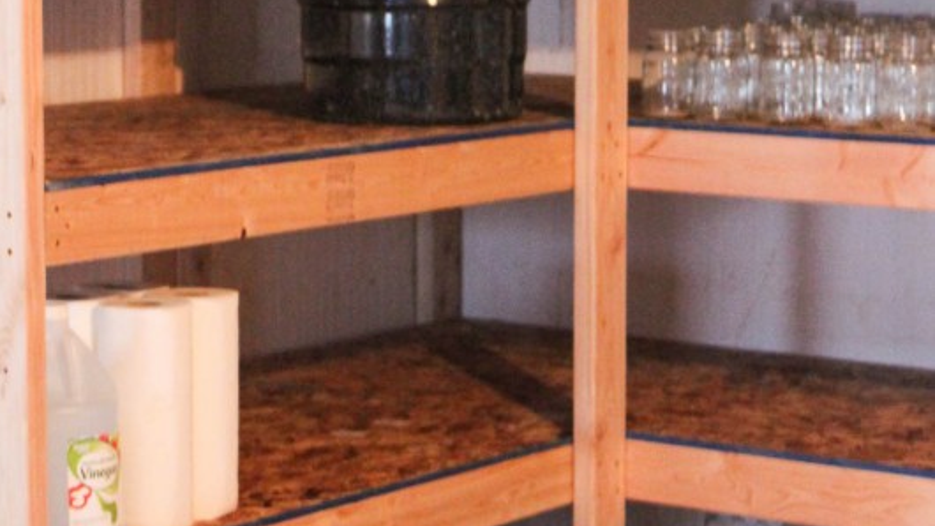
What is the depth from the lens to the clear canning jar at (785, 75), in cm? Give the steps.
Edge pixels: (785, 27), (785, 126)
True size parallel to the image plane ≈ 16.2 cm
Size in the image = 126 − 27 = 99 px
Focal length ≈ 2540 px
Distance from the camera = focal length × true size / size in the image = 2540 × 16.2 / 99 = 415.6 cm
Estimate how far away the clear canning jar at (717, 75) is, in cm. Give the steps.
Edge pixels: (723, 27), (719, 122)
True size parallel to the image plane ≈ 15.9 cm
Size in the image = √((723 − 719)² + (122 − 27)²) = 95 px
Distance from the camera = focal length × true size / size in the image = 2540 × 15.9 / 95 = 425.1 cm
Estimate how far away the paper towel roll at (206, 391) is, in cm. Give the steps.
Edge pixels: (205, 288), (205, 523)
True size parallel to the image plane ≈ 33.4 cm
Size in the image = 523 − 288 = 235 px
Distance from the camera = focal length × true size / size in the image = 2540 × 33.4 / 235 = 361.0 cm
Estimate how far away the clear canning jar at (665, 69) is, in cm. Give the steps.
Edge pixels: (669, 29), (666, 119)
True size parallel to the image plane ≈ 15.0 cm
Size in the image = √((669 − 666)² + (119 − 29)²) = 90 px
Distance from the camera = focal length × true size / size in the image = 2540 × 15.0 / 90 = 423.3 cm
